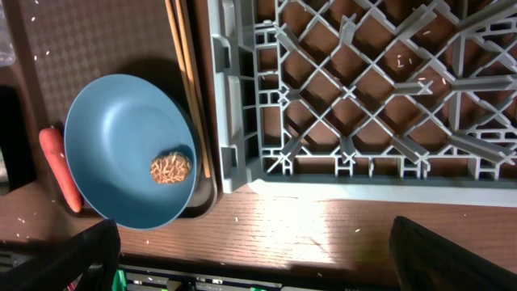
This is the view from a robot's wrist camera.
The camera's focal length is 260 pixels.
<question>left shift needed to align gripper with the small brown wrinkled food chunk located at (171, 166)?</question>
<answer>Yes.</answer>
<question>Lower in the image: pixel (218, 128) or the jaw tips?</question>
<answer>The jaw tips.</answer>
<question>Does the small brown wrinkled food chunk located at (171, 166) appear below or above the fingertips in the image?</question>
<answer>Above.</answer>
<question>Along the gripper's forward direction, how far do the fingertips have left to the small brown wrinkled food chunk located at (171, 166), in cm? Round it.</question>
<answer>23 cm.</answer>
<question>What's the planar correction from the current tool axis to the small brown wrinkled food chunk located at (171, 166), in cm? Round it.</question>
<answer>11 cm to the left, then 10 cm down.</answer>
